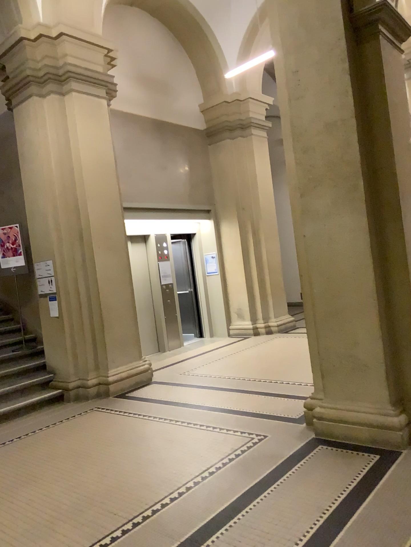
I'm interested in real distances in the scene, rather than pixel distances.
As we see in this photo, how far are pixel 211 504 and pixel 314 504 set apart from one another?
2.01 feet

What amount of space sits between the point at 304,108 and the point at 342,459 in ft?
8.67

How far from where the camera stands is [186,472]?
3252 millimetres

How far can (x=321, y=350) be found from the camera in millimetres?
3727

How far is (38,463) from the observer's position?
3736mm

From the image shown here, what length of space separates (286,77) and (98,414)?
3794mm

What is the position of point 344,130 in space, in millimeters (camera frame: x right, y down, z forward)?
(1049, -1029, 3402)

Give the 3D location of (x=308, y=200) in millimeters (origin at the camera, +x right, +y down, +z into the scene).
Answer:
(833, -537, 3652)

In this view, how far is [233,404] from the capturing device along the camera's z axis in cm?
464

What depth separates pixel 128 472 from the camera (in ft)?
11.0

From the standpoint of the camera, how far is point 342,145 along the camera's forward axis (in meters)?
3.42

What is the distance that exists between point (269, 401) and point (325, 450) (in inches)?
49.8

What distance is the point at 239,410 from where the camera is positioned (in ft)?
14.5

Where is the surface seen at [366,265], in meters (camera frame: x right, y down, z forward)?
(1.21, -0.02, 3.40)

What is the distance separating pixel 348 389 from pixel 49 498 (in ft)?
7.61

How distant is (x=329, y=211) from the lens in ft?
11.6

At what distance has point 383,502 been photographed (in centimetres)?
259

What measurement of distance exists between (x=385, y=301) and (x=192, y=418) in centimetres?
212
